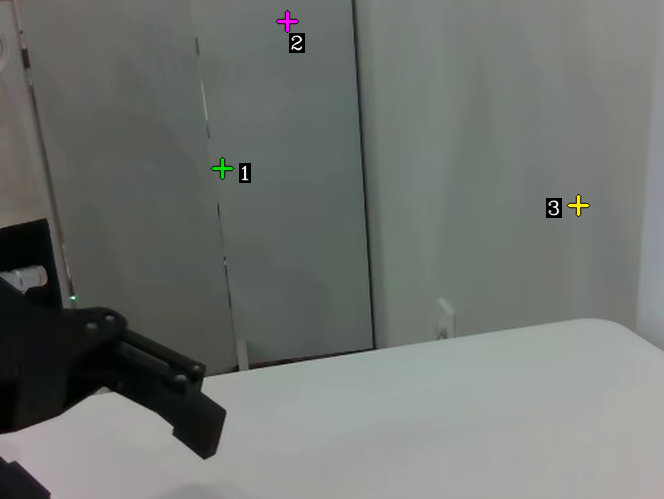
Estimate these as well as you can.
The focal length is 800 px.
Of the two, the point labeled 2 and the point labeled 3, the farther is the point labeled 2.
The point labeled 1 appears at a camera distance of 1.778 m.
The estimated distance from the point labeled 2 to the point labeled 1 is 0.347 m.
